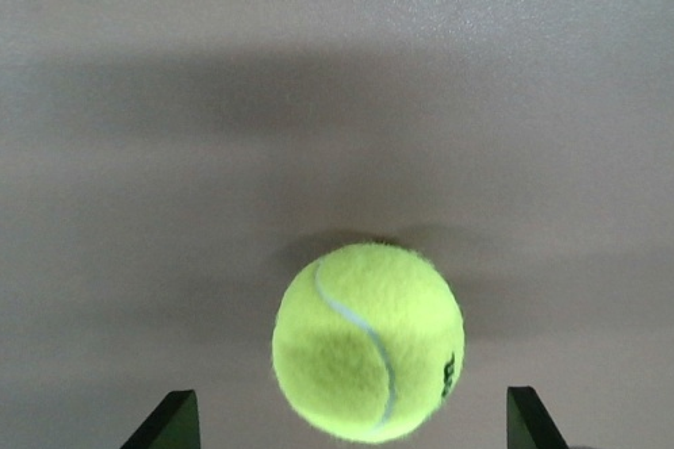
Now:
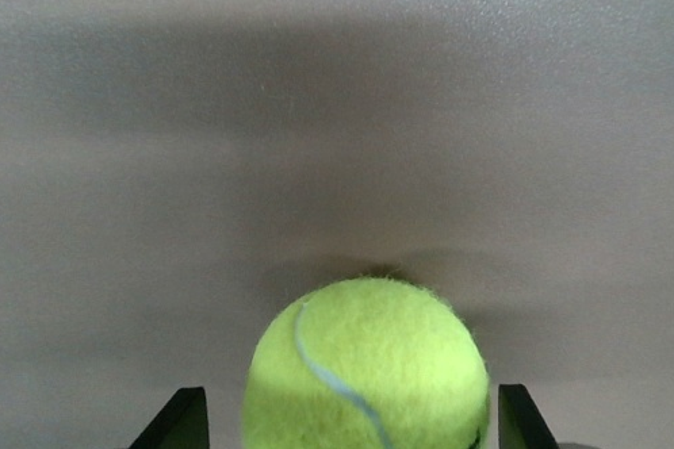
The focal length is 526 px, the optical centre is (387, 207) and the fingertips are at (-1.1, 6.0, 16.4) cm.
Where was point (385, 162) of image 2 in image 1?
[382, 155]
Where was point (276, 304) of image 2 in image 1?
[296, 266]
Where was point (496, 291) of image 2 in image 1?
[481, 258]
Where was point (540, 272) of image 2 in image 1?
[525, 245]
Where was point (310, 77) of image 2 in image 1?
[324, 89]
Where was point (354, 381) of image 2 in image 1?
[360, 310]
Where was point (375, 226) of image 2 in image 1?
[375, 205]
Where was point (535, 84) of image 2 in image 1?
[500, 94]
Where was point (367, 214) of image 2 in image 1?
[368, 196]
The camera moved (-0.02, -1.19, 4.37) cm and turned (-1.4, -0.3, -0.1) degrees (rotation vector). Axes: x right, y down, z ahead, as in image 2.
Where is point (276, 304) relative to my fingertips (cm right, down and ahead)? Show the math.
In image 1: (296, 266)
Lens distortion: small
Without the rotation = (296, 266) rotated by (1.4, 0.3, 0.1) degrees = (299, 253)
Shift in y = 253 - 304 = -51 px
Pixels from centre = 253 - 207 = 46 px
Depth = (focal length * move down - pixels from centre * move ahead) / shift = (526 * (-1.19) - 46 * 4.37) / (-51) = (-625.94 - 201.02) / (-51) = -826.96 / (-51) = 16.2 cm
Right of the camera = (x - centre x) * depth / focal length = (276 - 387) * 16.2 / 526 = -3.4 cm
Down from the camera = (y - centre y) * depth / focal length = (304 - 207) * 16.2 / 526 = 3.0 cm
From the fingertips = (right, down, depth) - fingertips = (-3.4, 3.0, 16.2) - (-1.1, 6.0, 16.4) = (-2.3, -3.0, -0.2) cm
Is that point where the fingertips would close? no
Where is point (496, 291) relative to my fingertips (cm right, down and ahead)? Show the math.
In image 1: (481, 258)
Lens distortion: small
Without the rotation = (481, 258) rotated by (1.4, 0.3, 0.1) degrees = (484, 245)
Shift in y = 245 - 291 = -46 px
Pixels from centre = 245 - 207 = 38 px
Depth = (focal length * move down - pixels from centre * move ahead) / shift = (526 * (-1.19) - 38 * 4.37) / (-46) = (-625.94 - 166.06) / (-46) = -792 / (-46) = 17.2 cm
Right of the camera = (x - centre x) * depth / focal length = (496 - 387) * 17.2 / 526 = 3.6 cm
Down from the camera = (y - centre y) * depth / focal length = (291 - 207) * 17.2 / 526 = 2.7 cm
From the fingertips = (right, down, depth) - fingertips = (3.6, 2.7, 17.2) - (-1.1, 6.0, 16.4) = (4.7, -3.3, 0.8) cm
Is that point where the fingertips would close? no
